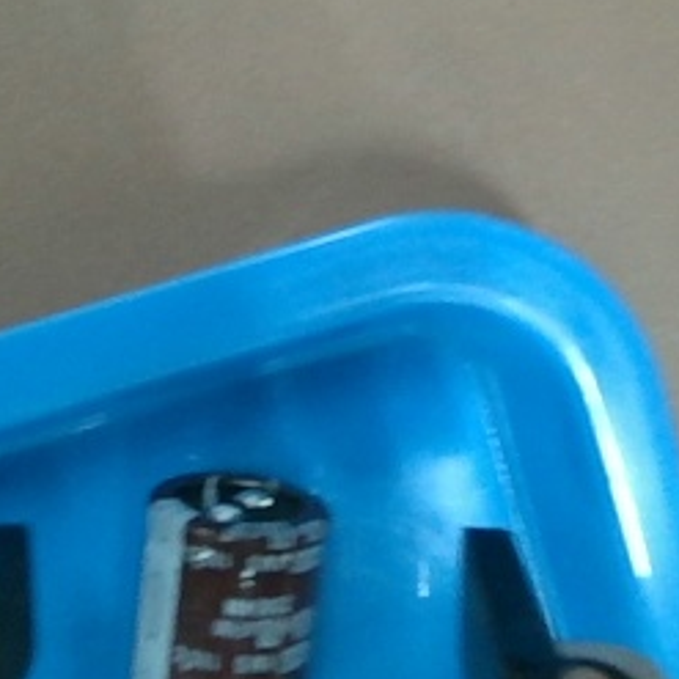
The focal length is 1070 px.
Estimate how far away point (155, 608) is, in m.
0.166
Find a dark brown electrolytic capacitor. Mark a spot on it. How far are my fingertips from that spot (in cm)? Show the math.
Where the fingertips would meet: at (241, 617), depth ≈ 16.4 cm
Dark brown electrolytic capacitor: at (240, 636), depth ≈ 16.3 cm
Forward = object depth − fingertip depth = 16.3 − 16.4 = -0.1 cm
Right of the fingertips ≈ 0.0 cm
Down from the fingertips ≈ 0.2 cm
Straight-line distance = √(forward² + right² + down²) = √((-0.1)² + 0.0² + 0.2²) = 0.2 cm
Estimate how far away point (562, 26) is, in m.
0.188
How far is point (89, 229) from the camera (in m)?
0.187
